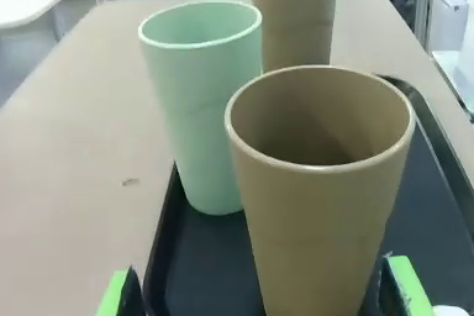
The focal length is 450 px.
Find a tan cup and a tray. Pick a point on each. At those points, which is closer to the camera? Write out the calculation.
Tan cup: at (319, 135), depth ≈ 25.4 cm
Tray: at (201, 293), depth ≈ 30.5 cm
Depths: 25.4 < 30.5
Closer: tan cup
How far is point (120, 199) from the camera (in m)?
0.396
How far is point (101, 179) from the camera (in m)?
0.422
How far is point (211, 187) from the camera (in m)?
0.346
